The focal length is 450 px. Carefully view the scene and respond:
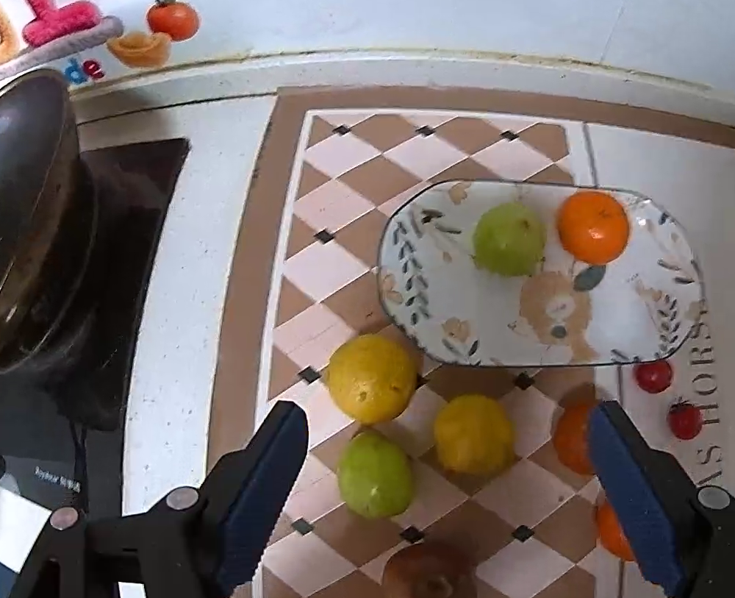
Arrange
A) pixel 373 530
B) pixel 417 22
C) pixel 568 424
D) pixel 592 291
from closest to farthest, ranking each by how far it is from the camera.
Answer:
pixel 568 424, pixel 373 530, pixel 592 291, pixel 417 22

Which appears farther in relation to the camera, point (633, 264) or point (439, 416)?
point (633, 264)

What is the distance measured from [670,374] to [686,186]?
21.6 cm

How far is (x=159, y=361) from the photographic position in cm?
37.3

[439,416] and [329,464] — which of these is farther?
[329,464]

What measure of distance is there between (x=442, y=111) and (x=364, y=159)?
0.098 meters

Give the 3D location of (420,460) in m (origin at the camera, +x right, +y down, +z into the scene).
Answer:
(0.037, 0.122, 0.323)

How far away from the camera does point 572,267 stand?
0.351m

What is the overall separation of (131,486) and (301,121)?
389 millimetres

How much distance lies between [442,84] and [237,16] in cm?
22.9

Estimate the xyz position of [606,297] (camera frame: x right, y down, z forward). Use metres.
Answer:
(0.198, 0.000, 0.338)

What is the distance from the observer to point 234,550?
72mm

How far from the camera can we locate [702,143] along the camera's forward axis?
0.388 meters

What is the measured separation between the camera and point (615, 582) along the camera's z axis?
26.7cm

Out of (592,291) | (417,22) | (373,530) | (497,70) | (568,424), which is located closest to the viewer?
(568,424)

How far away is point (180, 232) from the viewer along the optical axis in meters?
0.414

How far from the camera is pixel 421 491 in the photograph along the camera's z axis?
31.5 cm

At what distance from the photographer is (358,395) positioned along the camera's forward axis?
290mm

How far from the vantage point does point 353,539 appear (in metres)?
0.308

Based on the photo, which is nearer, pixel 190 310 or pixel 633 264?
pixel 633 264

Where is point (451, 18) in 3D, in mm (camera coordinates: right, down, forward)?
(70, -266, 363)

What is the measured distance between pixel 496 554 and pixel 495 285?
21.5cm

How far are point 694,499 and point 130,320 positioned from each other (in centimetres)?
43.1
